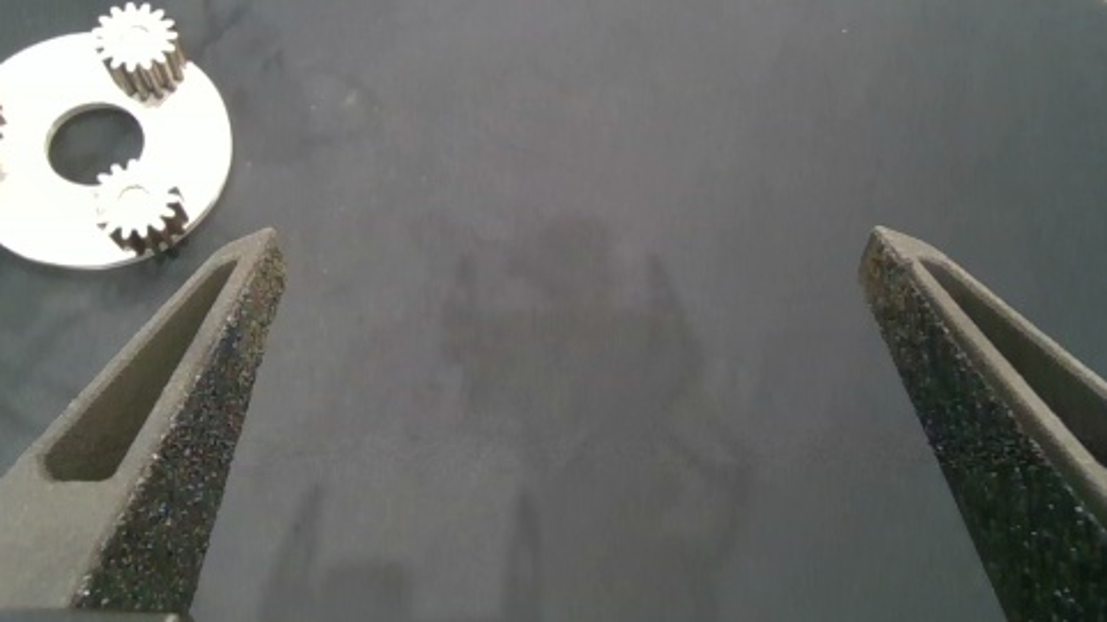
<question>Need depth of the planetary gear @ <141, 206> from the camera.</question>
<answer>36.9 centimeters.</answer>
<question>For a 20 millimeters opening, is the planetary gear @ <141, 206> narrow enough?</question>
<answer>Nope.</answer>
